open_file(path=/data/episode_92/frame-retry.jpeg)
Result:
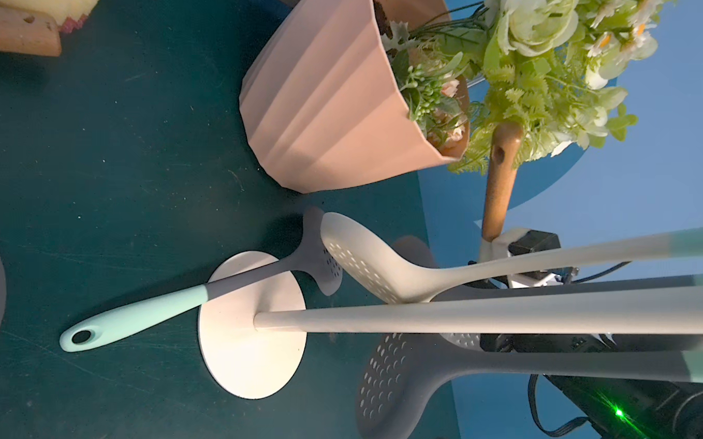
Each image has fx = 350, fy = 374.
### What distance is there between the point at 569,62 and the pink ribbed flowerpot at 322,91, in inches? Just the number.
7.4

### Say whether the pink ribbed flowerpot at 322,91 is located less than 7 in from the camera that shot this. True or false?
False.

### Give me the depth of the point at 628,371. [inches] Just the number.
7.2

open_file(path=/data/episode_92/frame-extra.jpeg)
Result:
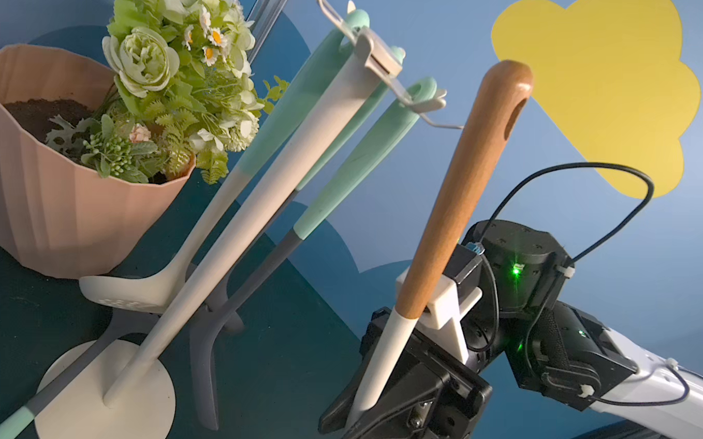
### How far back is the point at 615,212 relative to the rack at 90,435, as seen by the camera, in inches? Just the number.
13.3

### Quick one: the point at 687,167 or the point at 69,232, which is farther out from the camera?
point at 687,167

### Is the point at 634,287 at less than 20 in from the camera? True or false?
False.

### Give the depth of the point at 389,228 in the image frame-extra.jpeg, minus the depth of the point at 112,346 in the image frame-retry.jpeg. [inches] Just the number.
19.5

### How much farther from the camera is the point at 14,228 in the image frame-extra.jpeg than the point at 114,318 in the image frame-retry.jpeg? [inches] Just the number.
3.3

